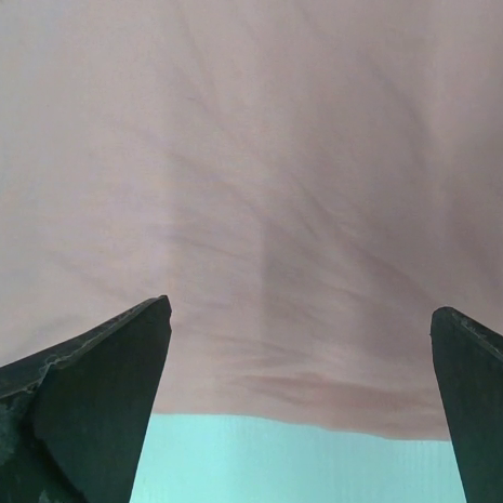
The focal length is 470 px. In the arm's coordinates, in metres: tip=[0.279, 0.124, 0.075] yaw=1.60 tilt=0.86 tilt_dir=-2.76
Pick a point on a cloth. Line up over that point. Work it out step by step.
Cloth: pixel (326, 167)
Where the gripper would land: (351, 288)
Gap right in the image ≈ -0.011 m
Gap up in the image ≈ 0.052 m
Image right, in the arm's axes = (cos(yaw), sin(yaw)) = (cos(1.60), sin(1.60)) = (-0.029, 1.000)
Image up, in the arm's axes = (-sin(yaw), cos(yaw)) = (-1.000, -0.029)
Move = gap right × image right + gap up × image up = -0.011 × (-0.029, 1.000) + 0.052 × (-1.000, -0.029) = (-0.052, -0.013) m
New position = tip + move = (0.279, 0.124) + (-0.052, -0.013) = (0.227, 0.111) m
Distance to move = √((-0.052)² + (-0.013)²) = 0.054 m
Lined up to begin with (within 0.02 m)? 0.054 ≥ 0.02, so no
